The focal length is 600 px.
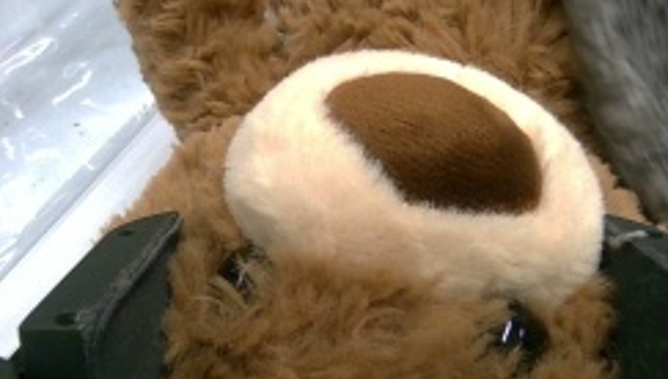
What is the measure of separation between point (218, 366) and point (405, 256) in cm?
3.0

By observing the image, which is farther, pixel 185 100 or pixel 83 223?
pixel 83 223

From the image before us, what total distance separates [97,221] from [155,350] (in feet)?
0.56

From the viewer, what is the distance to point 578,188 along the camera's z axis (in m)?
0.09

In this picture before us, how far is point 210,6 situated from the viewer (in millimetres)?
160

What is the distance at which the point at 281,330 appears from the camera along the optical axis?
0.266 ft

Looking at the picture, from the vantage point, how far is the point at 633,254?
85 millimetres

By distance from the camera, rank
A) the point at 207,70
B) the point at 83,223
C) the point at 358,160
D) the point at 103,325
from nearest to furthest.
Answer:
the point at 103,325
the point at 358,160
the point at 207,70
the point at 83,223

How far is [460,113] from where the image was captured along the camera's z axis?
0.293 ft

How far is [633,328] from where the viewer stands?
0.08 meters

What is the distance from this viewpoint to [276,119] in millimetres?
91

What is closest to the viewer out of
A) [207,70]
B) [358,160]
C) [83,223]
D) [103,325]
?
[103,325]

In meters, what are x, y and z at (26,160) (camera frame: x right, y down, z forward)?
(-0.135, -0.013, 0.259)

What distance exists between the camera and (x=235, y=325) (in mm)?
82

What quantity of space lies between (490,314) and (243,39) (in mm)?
109

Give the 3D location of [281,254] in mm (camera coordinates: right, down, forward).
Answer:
(-7, 9, 84)

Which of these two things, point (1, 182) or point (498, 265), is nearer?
point (498, 265)

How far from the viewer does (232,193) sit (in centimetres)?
9.0

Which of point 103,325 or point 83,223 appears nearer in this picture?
point 103,325

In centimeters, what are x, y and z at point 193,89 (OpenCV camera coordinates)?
(-3.8, -2.7, 16.4)

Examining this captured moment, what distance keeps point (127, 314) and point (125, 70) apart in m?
0.25

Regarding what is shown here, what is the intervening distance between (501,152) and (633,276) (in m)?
0.03
